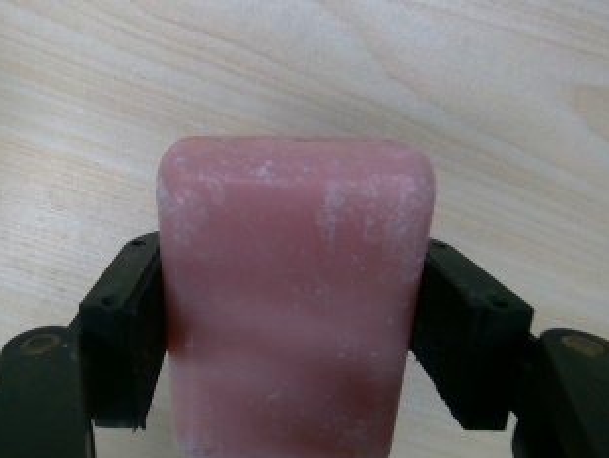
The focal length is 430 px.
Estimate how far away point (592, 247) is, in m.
0.140
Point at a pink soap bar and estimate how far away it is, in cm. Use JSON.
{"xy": [296, 216], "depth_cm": 7.6}
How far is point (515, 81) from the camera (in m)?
0.130
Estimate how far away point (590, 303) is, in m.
0.144
